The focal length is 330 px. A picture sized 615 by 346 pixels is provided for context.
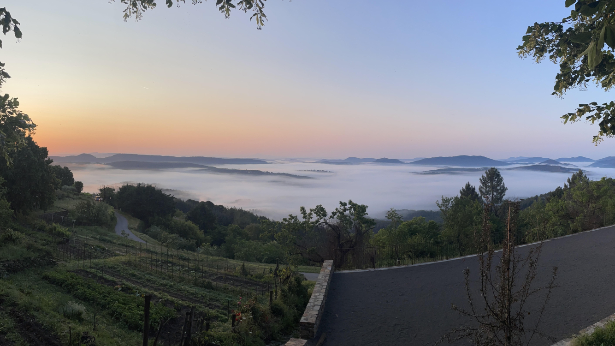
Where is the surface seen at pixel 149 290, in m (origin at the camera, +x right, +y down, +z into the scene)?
(-6.07, 4.55, 13.09)

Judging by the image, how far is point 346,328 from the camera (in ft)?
25.2

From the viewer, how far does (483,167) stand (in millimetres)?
58913

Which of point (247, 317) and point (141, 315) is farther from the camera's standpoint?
point (141, 315)

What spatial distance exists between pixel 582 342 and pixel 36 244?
23859 mm

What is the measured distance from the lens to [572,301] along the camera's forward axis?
7.83 meters

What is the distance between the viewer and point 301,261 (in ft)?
73.1

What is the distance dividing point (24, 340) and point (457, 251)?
1690 cm

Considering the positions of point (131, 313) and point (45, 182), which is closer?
point (131, 313)

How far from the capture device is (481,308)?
25.8 feet

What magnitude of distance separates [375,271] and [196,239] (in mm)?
35283

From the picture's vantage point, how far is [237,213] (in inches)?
2762

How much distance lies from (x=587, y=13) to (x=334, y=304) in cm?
841

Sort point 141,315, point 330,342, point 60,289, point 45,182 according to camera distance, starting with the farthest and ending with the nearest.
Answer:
point 45,182 → point 60,289 → point 141,315 → point 330,342

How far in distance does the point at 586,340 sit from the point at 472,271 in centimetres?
610

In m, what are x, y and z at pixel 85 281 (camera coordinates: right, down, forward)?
(-8.52, 4.21, 13.20)

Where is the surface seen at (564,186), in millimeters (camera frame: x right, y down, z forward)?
(38179, 2046, 47491)

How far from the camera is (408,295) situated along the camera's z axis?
949 cm

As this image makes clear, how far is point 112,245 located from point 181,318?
17.5m

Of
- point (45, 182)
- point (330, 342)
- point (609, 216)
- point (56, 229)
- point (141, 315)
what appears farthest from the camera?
point (45, 182)

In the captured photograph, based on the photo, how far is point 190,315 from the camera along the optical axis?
5.70 m

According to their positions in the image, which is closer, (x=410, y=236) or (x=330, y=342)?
(x=330, y=342)

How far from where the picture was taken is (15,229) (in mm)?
22573
